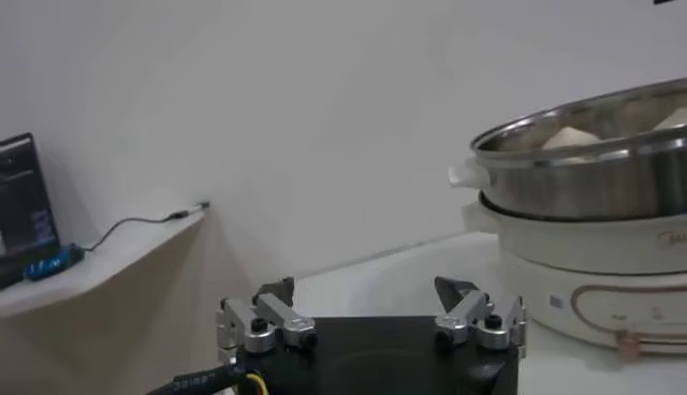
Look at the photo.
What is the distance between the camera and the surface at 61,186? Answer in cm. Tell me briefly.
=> Depth: 76.9 centimeters.
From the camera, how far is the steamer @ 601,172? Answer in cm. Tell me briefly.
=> The steamer @ 601,172 sits about 29.4 centimeters away.
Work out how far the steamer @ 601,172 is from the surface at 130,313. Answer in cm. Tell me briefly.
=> They're about 94.9 centimeters apart.
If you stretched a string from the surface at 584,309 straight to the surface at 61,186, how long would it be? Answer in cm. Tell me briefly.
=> That's roughly 97.2 centimeters.
